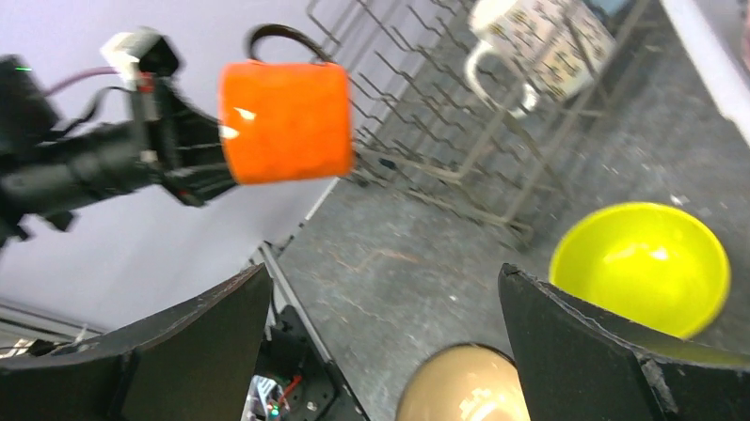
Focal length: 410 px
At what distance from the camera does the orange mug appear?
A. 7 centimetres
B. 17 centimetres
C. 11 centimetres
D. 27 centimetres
D. 27 centimetres
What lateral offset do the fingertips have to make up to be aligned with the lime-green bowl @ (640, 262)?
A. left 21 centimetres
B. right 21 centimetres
B. right 21 centimetres
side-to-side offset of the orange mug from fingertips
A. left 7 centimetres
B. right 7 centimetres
A. left 7 centimetres
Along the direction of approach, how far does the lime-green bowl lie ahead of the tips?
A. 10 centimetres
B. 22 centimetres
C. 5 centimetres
A. 10 centimetres
